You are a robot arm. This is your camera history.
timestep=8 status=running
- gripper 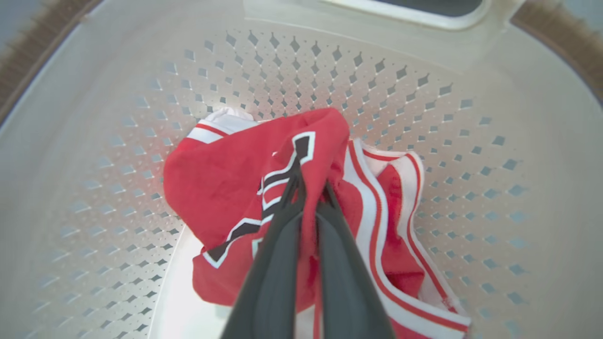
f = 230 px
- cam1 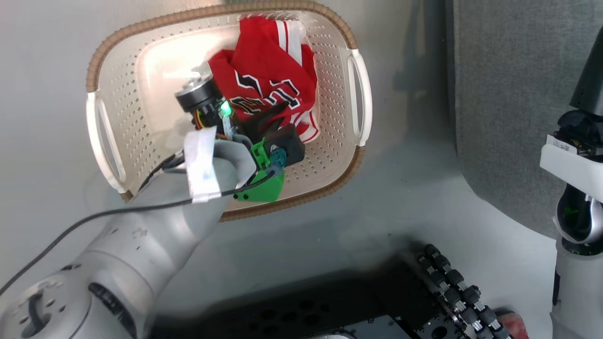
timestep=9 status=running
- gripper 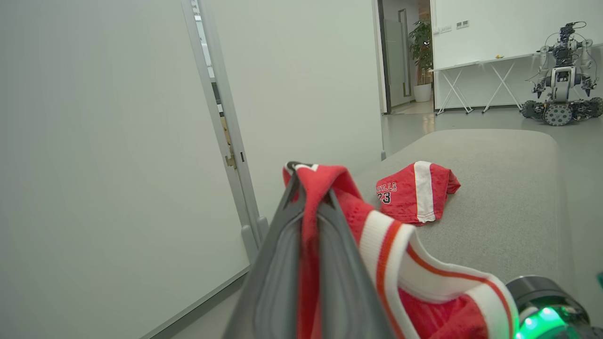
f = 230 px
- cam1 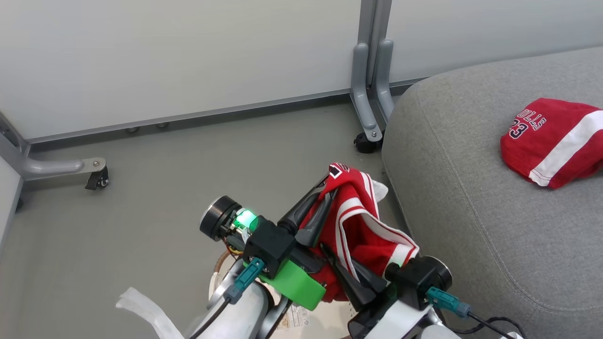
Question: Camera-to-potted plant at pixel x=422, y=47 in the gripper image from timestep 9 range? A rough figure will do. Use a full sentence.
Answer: Seen from the camera, the potted plant at pixel x=422, y=47 in the gripper image from timestep 9 lies at a depth of 177 inches.

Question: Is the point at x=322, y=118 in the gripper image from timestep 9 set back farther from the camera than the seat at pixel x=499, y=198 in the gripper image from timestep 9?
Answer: Yes.

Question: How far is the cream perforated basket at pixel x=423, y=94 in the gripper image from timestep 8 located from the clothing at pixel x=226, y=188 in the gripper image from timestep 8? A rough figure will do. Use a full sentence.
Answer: Taking depth into account, the cream perforated basket at pixel x=423, y=94 in the gripper image from timestep 8 and the clothing at pixel x=226, y=188 in the gripper image from timestep 8 are 5 inches apart.

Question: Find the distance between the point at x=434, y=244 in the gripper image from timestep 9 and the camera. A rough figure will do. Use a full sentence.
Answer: The point at x=434, y=244 in the gripper image from timestep 9 has a depth from the camera of 16 inches.

